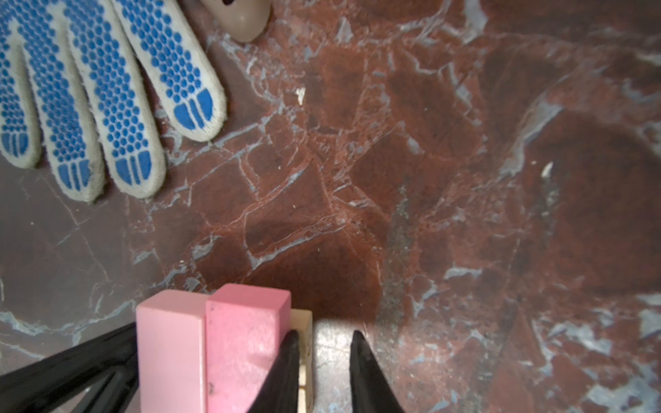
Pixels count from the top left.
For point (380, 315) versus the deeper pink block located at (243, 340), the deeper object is point (380, 315).
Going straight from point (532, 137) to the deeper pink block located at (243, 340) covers 13.0 centimetres.
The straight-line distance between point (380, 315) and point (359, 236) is 3.5 centimetres.
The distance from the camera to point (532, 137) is 9.0 centimetres.
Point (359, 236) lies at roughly 10.4 centimetres from the camera.
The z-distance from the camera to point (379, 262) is 10.4 centimetres.
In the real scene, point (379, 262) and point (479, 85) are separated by 7.7 centimetres, point to point.
